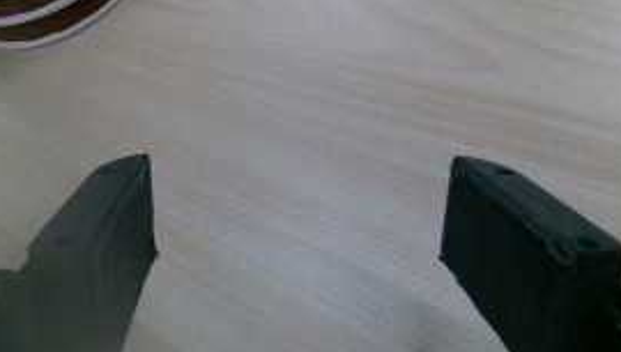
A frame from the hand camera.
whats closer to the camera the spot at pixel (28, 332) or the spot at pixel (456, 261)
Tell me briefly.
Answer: The spot at pixel (28, 332), by the look of it.
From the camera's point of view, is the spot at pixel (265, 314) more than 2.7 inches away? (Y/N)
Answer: Y
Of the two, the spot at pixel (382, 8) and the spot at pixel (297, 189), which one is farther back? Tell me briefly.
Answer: The spot at pixel (382, 8) is deeper.
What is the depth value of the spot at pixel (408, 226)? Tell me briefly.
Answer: Estimated at 5.9 inches.
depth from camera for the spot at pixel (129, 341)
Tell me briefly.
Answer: Looks like 5.5 inches.
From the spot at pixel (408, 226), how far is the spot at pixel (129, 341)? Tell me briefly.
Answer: About 3.4 inches, straight-line.
